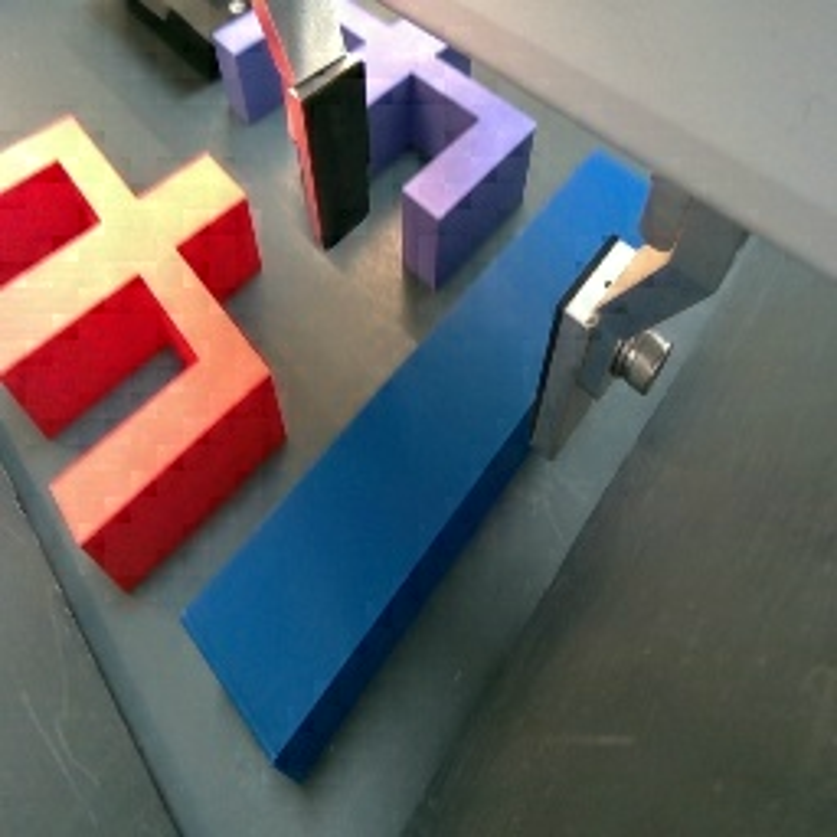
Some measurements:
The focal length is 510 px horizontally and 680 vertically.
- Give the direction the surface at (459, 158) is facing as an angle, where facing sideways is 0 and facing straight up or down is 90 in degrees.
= 89
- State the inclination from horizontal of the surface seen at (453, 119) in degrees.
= 89
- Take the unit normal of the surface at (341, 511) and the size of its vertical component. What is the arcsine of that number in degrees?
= 90
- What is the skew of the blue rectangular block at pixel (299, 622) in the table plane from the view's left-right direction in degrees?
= 48
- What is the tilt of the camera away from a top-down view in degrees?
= 34
